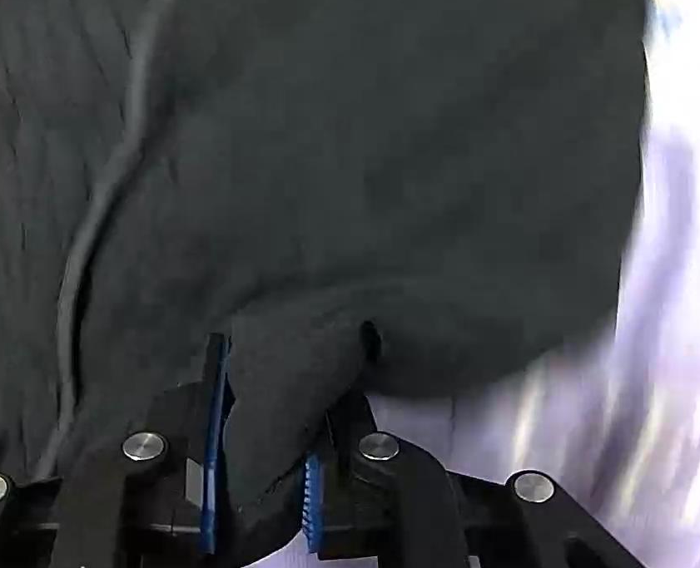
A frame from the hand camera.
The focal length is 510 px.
Along the viewing direction, how far away is the spot at pixel (576, 292)? Answer in a sentence.
From the lens, the spot at pixel (576, 292) is about 14.3 cm away.
Camera-to-spot at pixel (535, 297) range? Answer in a sentence.
The spot at pixel (535, 297) sits 14.5 cm from the camera.
Estimate, in the real 3D scene, the distance from the spot at pixel (535, 297) to the spot at pixel (206, 197). Answer in a sentence.
The actual distance between the spot at pixel (535, 297) and the spot at pixel (206, 197) is close to 10.8 cm.
